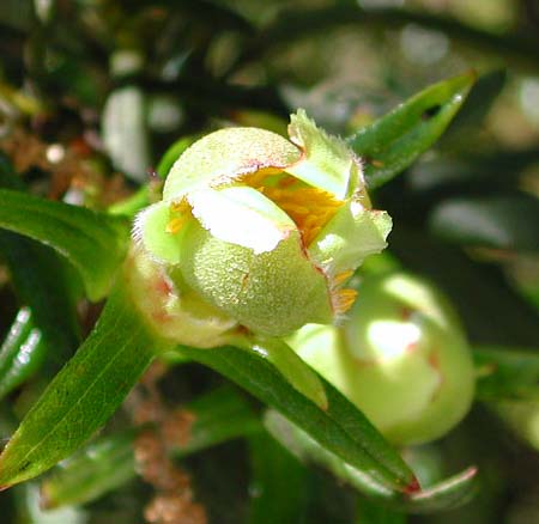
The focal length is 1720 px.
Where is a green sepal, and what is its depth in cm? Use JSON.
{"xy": [256, 281], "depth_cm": 11.7}
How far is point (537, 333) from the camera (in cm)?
18.2
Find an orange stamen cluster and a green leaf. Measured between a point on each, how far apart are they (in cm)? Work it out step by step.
Orange stamen cluster: at (302, 205), depth ~ 12.2 cm
Green leaf: at (313, 418), depth ~ 13.1 cm
Difference in the image plane ~ 1.6 cm
Depth difference = 13.1 - 12.2 = 0.9 cm
Total distance = sqrt(difference in the image plane**2 + depth difference**2) = sqrt(1.6**2 + 0.9**2) = 1.8 cm
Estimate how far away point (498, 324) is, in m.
0.18
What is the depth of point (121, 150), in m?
0.17
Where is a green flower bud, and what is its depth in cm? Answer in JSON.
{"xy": [264, 226], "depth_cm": 11.4}
